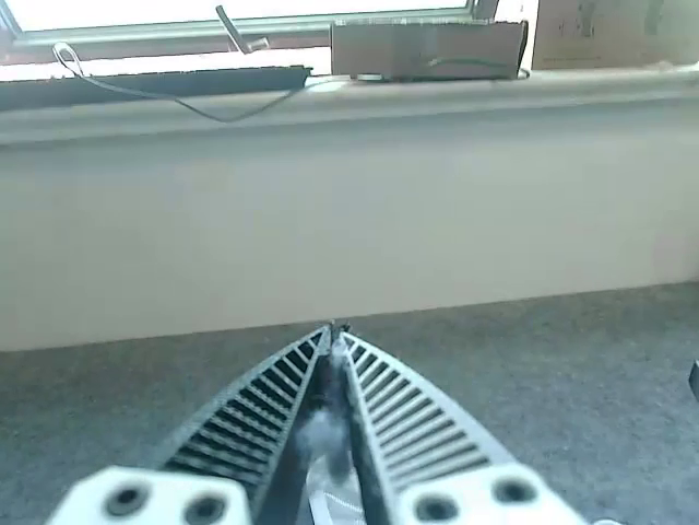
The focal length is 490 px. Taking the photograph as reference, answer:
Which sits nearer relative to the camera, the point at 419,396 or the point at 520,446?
the point at 419,396

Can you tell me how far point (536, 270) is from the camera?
1.981 ft

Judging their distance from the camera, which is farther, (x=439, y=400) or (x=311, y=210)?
(x=311, y=210)

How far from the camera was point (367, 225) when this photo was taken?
0.549 m

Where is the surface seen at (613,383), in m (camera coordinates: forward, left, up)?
(0.473, -0.251, -0.116)

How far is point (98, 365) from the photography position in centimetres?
52.7

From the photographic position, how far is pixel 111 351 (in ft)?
1.813

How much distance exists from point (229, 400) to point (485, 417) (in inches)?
14.99

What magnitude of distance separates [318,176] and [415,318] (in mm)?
207

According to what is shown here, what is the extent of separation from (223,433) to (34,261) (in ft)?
1.718

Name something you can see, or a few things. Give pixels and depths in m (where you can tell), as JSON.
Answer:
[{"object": "window sill", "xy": [360, 89]}, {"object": "pale wall", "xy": [350, 219], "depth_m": 0.543}]

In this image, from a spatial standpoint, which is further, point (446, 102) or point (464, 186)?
point (464, 186)

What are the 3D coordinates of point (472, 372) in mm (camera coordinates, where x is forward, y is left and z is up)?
(495, -123, -111)

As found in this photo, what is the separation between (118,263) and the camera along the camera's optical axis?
1.737ft

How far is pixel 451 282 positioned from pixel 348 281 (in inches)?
4.94

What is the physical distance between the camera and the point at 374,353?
117mm

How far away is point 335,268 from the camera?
56.7 cm

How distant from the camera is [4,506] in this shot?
1.195ft
